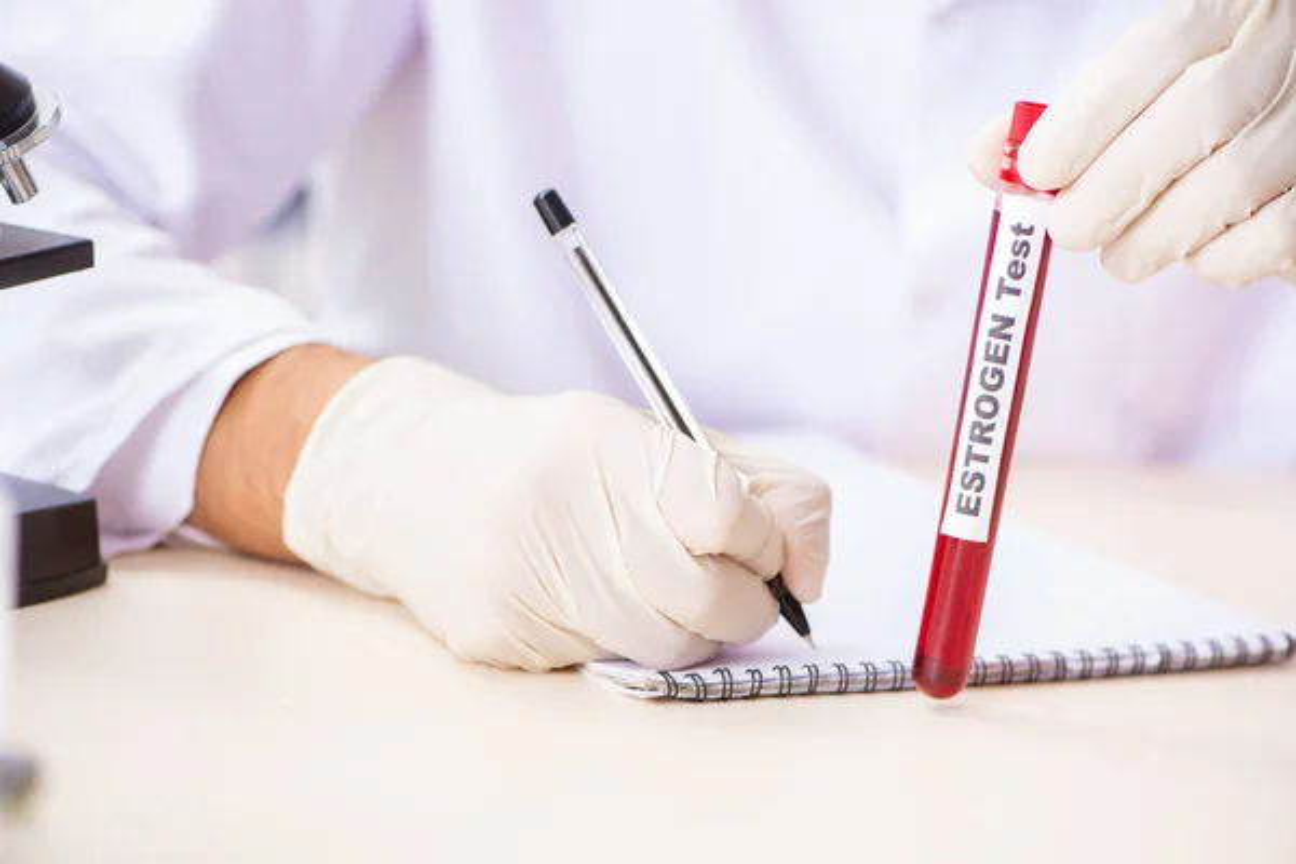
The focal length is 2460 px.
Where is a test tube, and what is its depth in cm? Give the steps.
Position in the image: (983, 422)
Edge pixels: (940, 698), (1035, 102)
Size in the image = √((1035 - 940)² + (698 - 102)²) = 604 px
Physical size ≈ 14.7 cm
Distance = focal length × physical size / size in the image = 2460 × 14.7 / 604 = 59.9 cm
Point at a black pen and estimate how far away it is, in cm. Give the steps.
Position in the image: (642, 359)
Edge pixels: (543, 195), (811, 644)
Size in the image = √((811 - 543)² + (644 - 195)²) = 523 px
Physical size ≈ 13.9 cm
Distance = focal length × physical size / size in the image = 2460 × 13.9 / 523 = 65.4 cm
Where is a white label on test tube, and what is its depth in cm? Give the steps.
Position in the image: (996, 368)
Edge pixels: (962, 536), (1027, 199)
Size in the image = √((1027 - 962)² + (536 - 199)²) = 343 px
Physical size ≈ 8.3 cm
Distance = focal length × physical size / size in the image = 2460 × 8.3 / 343 = 59.5 cm
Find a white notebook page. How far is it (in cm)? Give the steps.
Position in the image: (901, 567)
Edge pixels: (597, 664), (1271, 625)
Size in the image = √((1271 - 597)² + (664 - 625)²) = 675 px
Physical size ≈ 19.1 cm
Distance = focal length × physical size / size in the image = 2460 × 19.1 / 675 = 69.6 cm
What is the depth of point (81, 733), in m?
0.582
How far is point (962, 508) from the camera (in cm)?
60.0
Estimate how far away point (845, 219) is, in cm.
89.8
